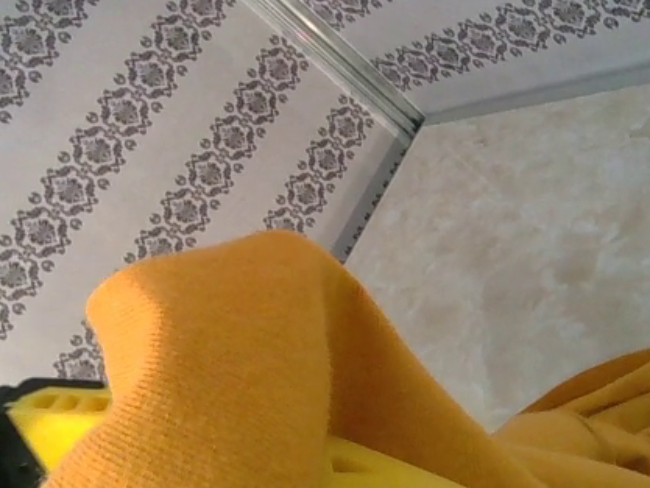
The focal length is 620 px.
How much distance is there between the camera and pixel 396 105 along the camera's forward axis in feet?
3.000

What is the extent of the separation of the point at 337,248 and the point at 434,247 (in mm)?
219

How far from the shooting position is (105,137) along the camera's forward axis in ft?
2.422

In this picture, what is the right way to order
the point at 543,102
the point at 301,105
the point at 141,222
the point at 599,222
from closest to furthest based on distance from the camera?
the point at 599,222 < the point at 543,102 < the point at 141,222 < the point at 301,105

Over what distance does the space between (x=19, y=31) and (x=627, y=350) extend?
0.693 metres

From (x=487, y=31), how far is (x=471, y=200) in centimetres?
19.3

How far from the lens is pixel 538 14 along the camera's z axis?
0.640m

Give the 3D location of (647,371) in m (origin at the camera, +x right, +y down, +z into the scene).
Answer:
(0.200, 0.079, 0.393)

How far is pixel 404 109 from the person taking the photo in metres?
0.919

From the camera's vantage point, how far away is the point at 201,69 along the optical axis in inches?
31.26

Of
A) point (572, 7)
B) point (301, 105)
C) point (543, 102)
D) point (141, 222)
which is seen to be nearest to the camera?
point (572, 7)

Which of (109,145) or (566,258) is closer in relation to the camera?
(566,258)

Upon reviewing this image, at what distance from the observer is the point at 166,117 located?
775 millimetres

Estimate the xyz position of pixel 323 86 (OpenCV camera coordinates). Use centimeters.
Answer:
(-0.3, -22.7, 88.4)

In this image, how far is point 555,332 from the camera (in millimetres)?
504

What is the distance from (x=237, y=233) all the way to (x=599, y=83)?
0.468 meters

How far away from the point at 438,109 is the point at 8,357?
0.657m

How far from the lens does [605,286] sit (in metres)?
0.494

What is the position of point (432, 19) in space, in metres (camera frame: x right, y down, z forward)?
(0.126, -0.266, 0.729)

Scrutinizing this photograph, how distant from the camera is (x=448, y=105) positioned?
34.23 inches

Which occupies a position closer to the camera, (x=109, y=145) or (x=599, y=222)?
(x=599, y=222)

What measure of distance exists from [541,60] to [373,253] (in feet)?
0.973
